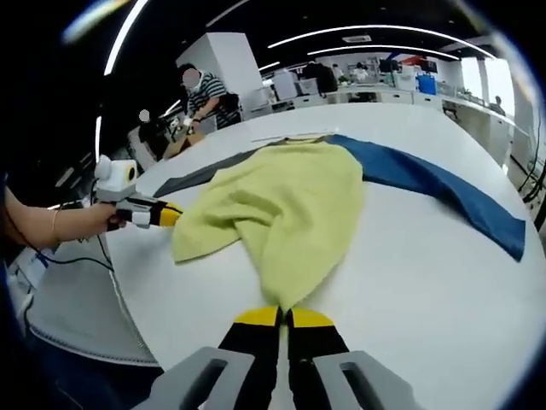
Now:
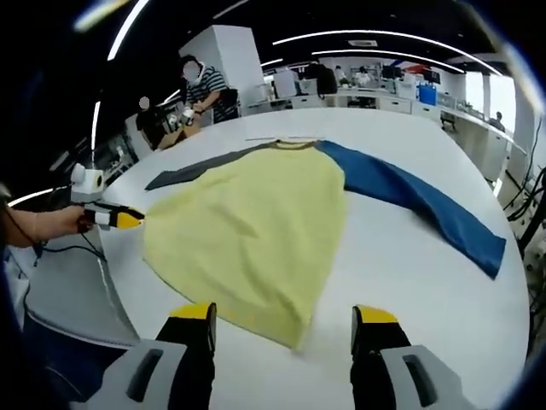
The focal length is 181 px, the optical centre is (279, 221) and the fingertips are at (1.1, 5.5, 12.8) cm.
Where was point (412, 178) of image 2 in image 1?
[430, 166]
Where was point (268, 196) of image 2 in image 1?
[285, 192]
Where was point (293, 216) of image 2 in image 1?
[312, 207]
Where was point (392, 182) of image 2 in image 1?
[412, 171]
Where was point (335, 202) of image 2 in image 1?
[355, 191]
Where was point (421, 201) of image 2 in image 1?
[445, 187]
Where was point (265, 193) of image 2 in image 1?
[282, 188]
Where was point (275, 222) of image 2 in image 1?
[297, 213]
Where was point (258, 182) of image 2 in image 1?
[272, 178]
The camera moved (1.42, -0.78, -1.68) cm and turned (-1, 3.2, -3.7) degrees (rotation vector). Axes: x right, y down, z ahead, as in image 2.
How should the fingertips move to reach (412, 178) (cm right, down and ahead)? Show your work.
Same point in image 1: (430, 166)
Lens distortion: too large to triangulate
Estimated depth ≈ 23.1 cm
Right of the camera ≈ 21.6 cm
Down from the camera ≈ -6.9 cm
Offset = (right, down, depth) - fingertips = (21.6, -6.9, 23.1) - (1.1, 5.5, 12.8) = (20.5, -12.4, 10.3) cm
Would closing now pinch that exact spot? no
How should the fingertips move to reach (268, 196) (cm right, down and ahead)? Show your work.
Same point in image 1: (285, 192)
Lens distortion: small
With the camera's turn undone = (285, 192) rotated by (1, -3.2, 3.7) degrees = (277, 189)
Shift in x = 277 - 268 = 9 px, too small to triangulate
Estimated depth ≈ 26.9 cm
Right of the camera = (x - centre x) × depth / focal length = (268 - 279) × 26.9 / 181 = -1.6 cm
Down from the camera = (y - centre y) × depth / focal length = (196 - 221) × 26.9 / 181 = -3.7 cm
Offset = (right, down, depth) - fingertips = (-1.6, -3.7, 26.9) - (1.1, 5.5, 12.8) = (-2.7, -9.2, 14.1) cm
Would closing now pinch that exact spot? no
